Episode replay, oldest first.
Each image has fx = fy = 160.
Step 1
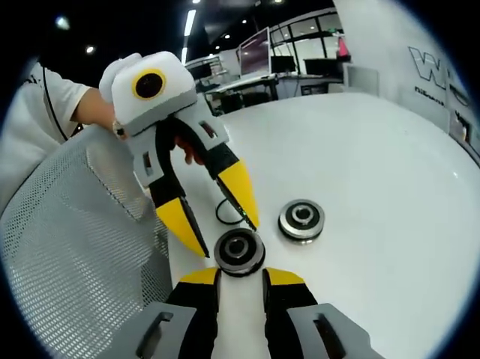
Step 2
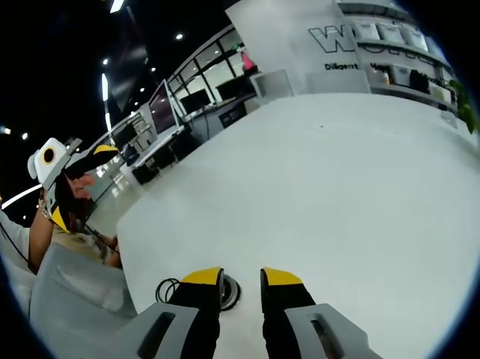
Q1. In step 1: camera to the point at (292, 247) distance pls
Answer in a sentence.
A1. The z-distance from the camera to the point at (292, 247) is 132 millimeters.

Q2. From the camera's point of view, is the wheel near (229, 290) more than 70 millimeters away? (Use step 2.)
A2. yep

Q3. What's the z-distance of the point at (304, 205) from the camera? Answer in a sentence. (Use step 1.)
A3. The point at (304, 205) appears at a camera distance of 140 millimeters.

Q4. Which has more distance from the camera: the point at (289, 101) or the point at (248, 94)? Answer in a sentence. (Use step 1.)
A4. Given the point at (248, 94) and the point at (289, 101), the farther one from the lens is the point at (248, 94).

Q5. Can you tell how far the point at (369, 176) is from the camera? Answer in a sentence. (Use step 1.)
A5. The camera is separated from the point at (369, 176) by 169 millimeters.

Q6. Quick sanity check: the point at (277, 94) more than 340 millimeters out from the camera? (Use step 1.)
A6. yep

